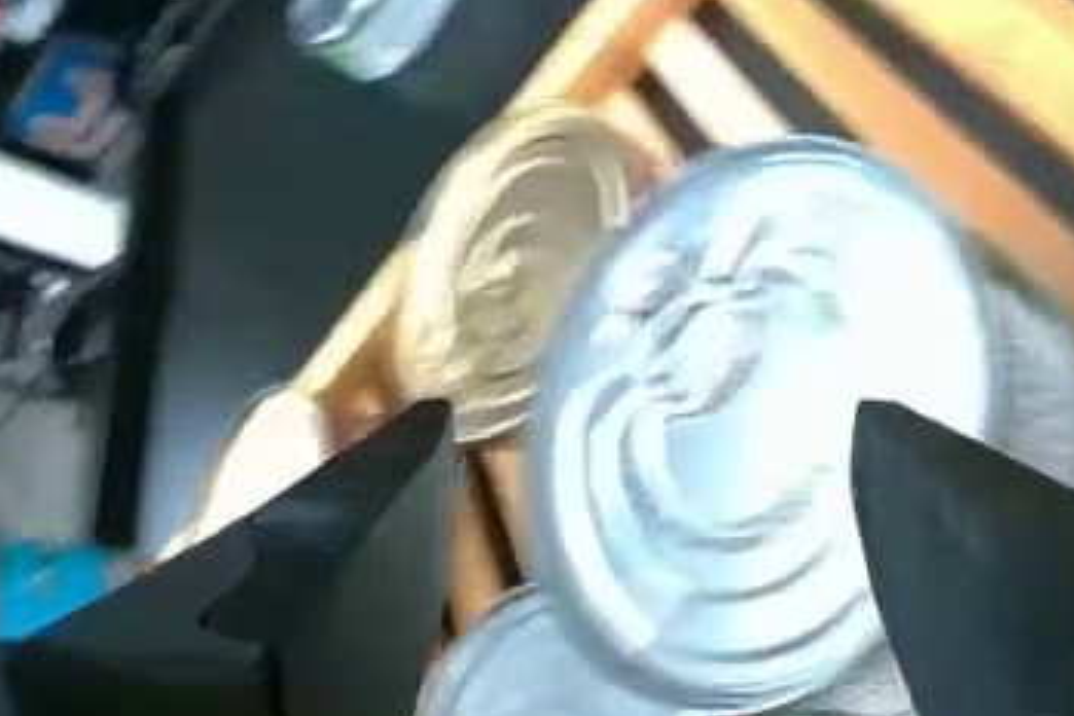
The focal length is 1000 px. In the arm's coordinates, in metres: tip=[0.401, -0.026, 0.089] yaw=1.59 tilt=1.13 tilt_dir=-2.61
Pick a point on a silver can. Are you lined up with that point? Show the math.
Silver can: pixel (766, 424)
Where the gripper would land if lowered straight down: (827, 499)
Error right in the picture ≈ -0.008 m
Error up in the picture ≈ 0.012 m
Picture right, in the arm's axes = (cos(yaw), sin(yaw)) = (cos(1.59), sin(1.59)) = (-0.019, 1.000)
Picture up, in the arm's axes = (-sin(yaw), cos(yaw)) = (-1.000, -0.019)
Move = error right × picture right + error up × picture up = -0.008 × (-0.019, 1.000) + 0.012 × (-1.000, -0.019) = (-0.012, -0.008) m
Target = tip + move = (0.401, -0.026) + (-0.012, -0.008) = (0.389, -0.034) m
Distance to move = √((-0.012)² + (-0.008)²) = 0.014 m
Lined up (within 0.02 m)? 0.014 < 0.02, so yes
